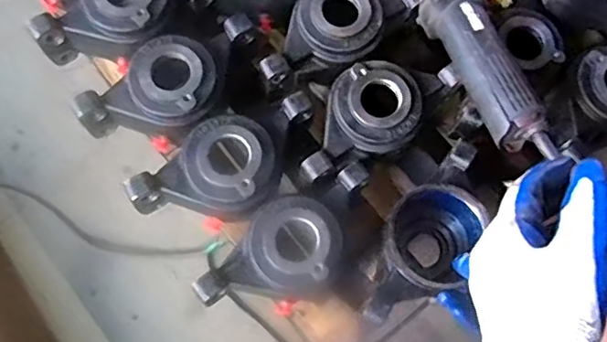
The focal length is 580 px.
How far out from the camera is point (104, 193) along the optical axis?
828 mm

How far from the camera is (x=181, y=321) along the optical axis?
790mm

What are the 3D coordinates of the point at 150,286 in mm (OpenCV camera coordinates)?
(-209, 158, 796)

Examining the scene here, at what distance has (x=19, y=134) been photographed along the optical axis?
0.85 m

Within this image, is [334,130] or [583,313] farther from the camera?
[334,130]

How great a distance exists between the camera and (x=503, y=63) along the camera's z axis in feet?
2.05

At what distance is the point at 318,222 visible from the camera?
0.63m

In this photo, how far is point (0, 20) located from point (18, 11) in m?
0.03

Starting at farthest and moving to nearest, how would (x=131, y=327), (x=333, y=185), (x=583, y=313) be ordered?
(x=131, y=327) > (x=333, y=185) > (x=583, y=313)

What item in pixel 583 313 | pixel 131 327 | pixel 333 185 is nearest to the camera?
pixel 583 313

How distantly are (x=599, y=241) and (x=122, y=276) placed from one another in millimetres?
640

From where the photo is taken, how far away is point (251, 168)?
63.5 centimetres

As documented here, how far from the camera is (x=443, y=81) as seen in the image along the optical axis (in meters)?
0.70

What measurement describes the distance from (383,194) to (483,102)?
0.18m

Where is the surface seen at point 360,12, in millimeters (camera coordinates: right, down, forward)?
(68, -190, 699)

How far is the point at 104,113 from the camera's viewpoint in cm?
67.8

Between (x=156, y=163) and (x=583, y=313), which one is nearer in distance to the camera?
(x=583, y=313)

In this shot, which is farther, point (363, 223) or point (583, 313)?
point (363, 223)

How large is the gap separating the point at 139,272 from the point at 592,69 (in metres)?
0.63

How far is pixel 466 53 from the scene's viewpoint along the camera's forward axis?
2.135 feet

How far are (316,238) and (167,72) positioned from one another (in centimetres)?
25.6

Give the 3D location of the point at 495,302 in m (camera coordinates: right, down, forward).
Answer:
(0.115, 0.079, 0.351)

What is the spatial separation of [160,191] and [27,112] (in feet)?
1.13
